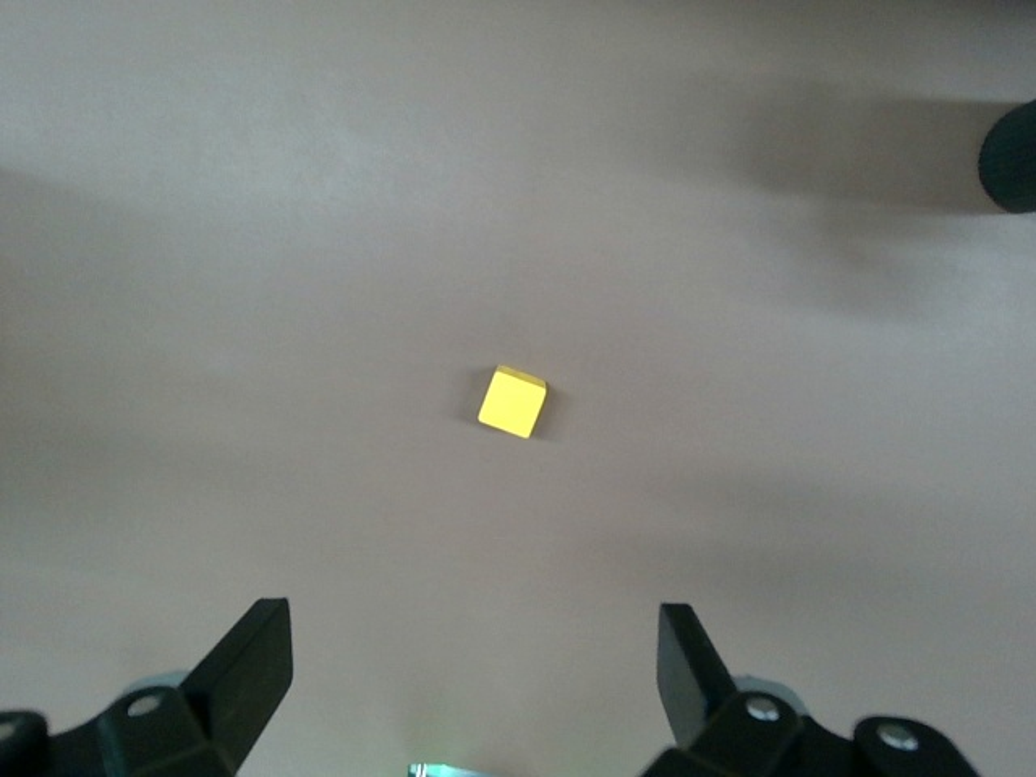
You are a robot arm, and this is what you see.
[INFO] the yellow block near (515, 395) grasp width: 2.0 in
